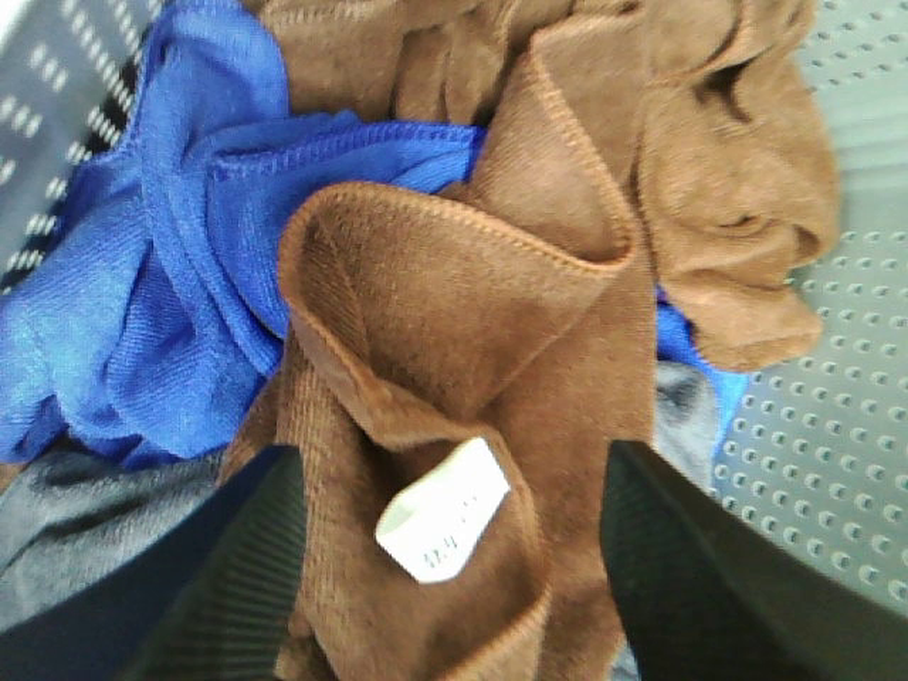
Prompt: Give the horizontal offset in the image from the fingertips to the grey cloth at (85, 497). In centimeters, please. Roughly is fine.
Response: left by 9 centimeters

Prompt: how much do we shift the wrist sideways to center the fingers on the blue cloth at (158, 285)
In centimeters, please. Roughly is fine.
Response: left by 8 centimeters

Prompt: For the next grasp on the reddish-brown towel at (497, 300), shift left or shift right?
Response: right

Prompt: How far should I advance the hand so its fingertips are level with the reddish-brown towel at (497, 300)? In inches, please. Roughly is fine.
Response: approximately 3 inches

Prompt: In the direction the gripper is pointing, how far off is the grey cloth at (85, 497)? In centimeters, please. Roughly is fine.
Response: approximately 5 centimeters

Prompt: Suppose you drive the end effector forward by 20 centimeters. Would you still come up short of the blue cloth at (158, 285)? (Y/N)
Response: N

